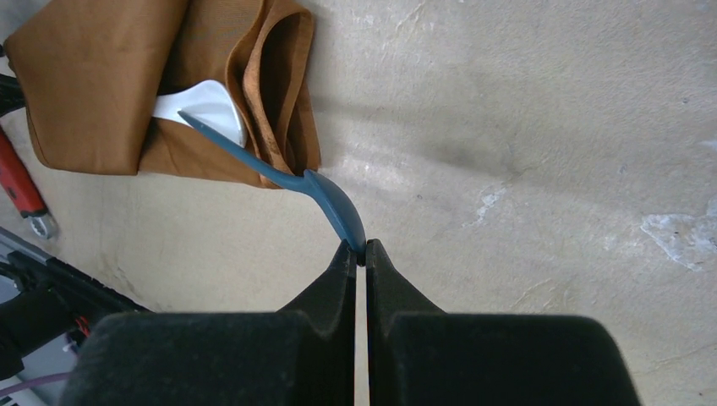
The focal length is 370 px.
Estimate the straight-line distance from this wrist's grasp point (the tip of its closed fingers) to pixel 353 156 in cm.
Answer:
7.4

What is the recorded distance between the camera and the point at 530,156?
0.17m

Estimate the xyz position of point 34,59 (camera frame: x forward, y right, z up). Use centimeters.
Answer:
(25.7, -23.4, 10.6)

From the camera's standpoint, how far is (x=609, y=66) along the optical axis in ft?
0.47

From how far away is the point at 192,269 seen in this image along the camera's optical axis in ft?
1.05

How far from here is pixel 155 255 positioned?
0.34m

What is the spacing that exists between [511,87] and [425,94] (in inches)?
1.54

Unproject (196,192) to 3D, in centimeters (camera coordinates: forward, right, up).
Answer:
(27.8, -12.8, 1.3)

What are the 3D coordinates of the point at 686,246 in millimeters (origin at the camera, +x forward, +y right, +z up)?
(157, 139, -16)

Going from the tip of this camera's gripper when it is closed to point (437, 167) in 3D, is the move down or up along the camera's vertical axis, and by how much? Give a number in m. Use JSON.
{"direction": "up", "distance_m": 0.037}

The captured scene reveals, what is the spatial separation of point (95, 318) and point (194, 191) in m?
0.27

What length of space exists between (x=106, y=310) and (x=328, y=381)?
1.496 feet

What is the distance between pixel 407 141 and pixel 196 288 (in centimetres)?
24.6

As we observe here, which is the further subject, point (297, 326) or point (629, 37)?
point (629, 37)

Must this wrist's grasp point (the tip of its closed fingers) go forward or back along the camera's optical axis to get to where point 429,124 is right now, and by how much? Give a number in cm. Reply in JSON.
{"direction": "forward", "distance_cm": 3.3}

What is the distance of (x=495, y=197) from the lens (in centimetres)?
18.3

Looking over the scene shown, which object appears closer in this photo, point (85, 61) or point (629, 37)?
point (629, 37)

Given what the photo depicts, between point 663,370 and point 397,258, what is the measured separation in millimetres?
146

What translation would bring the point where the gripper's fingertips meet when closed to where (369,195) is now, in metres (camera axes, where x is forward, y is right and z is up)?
(0.064, 0.004, 0.023)

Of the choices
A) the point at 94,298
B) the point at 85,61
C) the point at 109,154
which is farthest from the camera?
the point at 94,298

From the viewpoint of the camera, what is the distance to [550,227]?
17.8 centimetres

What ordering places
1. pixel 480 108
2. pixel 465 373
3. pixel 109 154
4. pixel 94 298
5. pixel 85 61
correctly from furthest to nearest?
pixel 94 298, pixel 109 154, pixel 85 61, pixel 480 108, pixel 465 373

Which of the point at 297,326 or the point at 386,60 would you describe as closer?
the point at 297,326

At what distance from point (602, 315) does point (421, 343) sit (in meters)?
0.20

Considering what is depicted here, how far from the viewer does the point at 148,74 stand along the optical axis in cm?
21.5

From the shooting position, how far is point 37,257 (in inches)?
17.58

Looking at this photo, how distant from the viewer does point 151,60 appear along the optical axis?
8.20 inches
